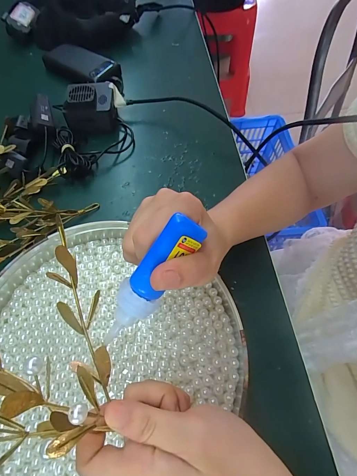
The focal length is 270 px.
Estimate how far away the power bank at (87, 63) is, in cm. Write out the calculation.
Endpoints: (49, 50), (120, 78)
Actual size ≈ 15.3 cm
Size in pixels = sqrt((120 - 49)^2 + (78 - 50)^2) = 76 px
Depth = focal length * actual size / size in pixels = 270 * 15.3 / 76 = 54.4 cm
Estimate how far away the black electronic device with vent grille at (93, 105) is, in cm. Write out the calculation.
Endpoints: (62, 109), (117, 109)
Actual size ≈ 8.9 cm
Size in pixels = 117 - 62 = 55 px
Depth = focal length * actual size / size in pixels = 270 * 8.9 / 55 = 43.7 cm
